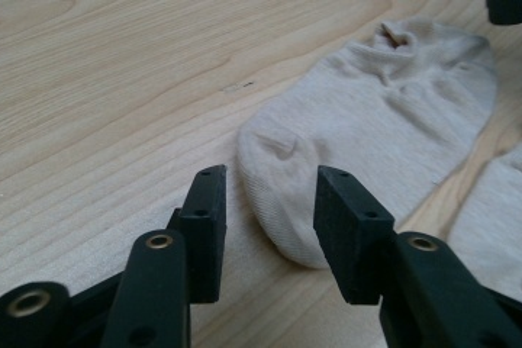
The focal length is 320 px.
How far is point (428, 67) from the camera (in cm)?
17.9
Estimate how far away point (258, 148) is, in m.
0.127
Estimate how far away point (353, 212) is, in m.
0.073
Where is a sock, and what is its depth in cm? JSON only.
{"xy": [382, 115], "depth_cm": 15.7}
